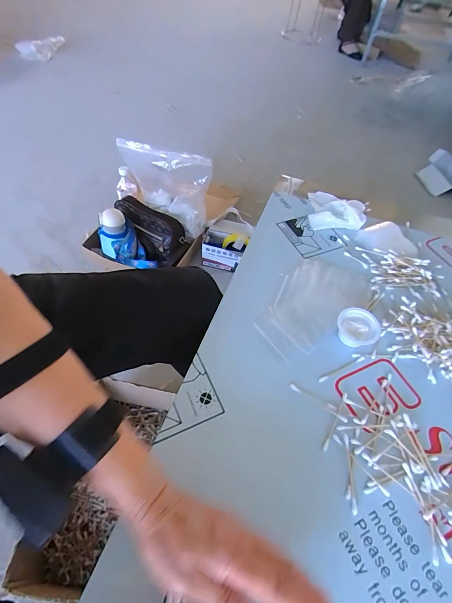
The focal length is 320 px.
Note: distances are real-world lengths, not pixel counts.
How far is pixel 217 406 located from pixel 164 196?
0.858 meters

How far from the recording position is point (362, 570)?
11.31 inches

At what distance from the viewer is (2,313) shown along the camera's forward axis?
0.737 ft

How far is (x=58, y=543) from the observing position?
23.27 inches

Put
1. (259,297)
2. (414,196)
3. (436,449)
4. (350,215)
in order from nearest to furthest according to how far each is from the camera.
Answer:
1. (436,449)
2. (259,297)
3. (350,215)
4. (414,196)

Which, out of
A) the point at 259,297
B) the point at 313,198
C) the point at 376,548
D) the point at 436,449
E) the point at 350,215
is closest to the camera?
the point at 376,548

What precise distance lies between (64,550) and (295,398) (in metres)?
0.560

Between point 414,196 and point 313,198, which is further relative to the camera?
point 414,196

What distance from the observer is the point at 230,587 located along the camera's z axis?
224mm

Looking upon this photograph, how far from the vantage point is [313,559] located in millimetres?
290

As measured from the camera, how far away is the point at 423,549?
0.298 m

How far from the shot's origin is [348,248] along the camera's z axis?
53.3cm

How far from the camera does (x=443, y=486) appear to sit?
327mm

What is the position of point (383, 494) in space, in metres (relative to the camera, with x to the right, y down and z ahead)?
(0.160, 0.196, 0.322)

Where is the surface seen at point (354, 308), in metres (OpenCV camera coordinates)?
(0.174, 0.010, 0.426)

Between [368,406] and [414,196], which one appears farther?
[414,196]

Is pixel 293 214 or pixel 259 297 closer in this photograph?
pixel 259 297

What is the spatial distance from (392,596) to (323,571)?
6.2 centimetres

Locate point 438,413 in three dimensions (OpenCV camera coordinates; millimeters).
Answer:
(253, 133, 375)

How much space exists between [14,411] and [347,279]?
0.445m

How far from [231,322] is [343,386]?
0.531 feet

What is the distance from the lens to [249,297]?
17.84 inches

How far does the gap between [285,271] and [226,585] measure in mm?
376
